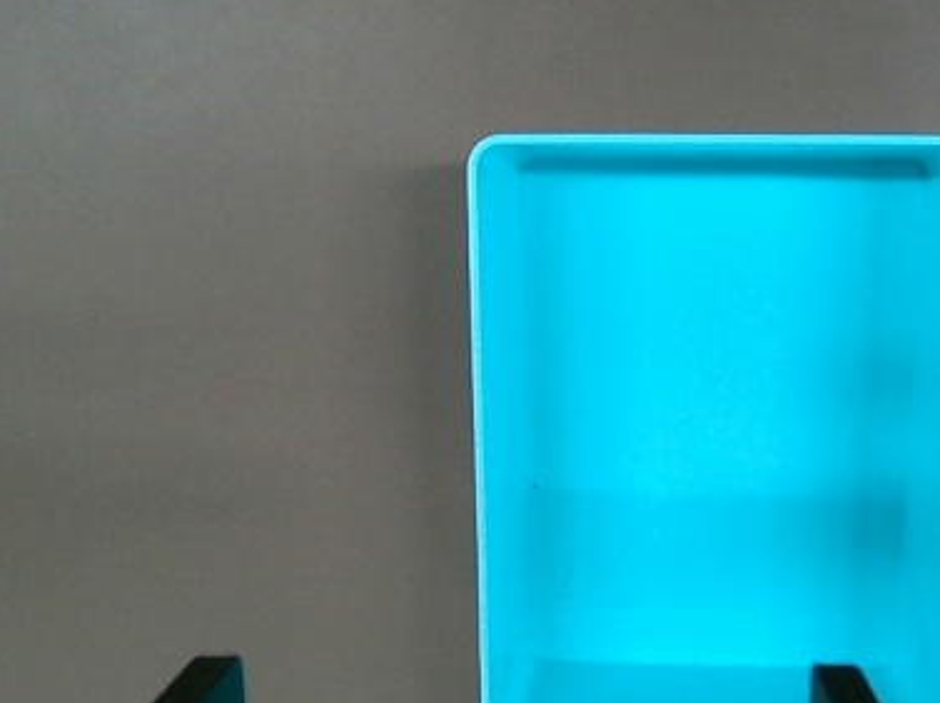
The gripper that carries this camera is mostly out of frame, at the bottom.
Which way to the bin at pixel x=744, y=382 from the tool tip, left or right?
My answer: right.
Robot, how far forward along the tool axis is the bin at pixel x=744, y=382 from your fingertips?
The bin at pixel x=744, y=382: 14.6 in.
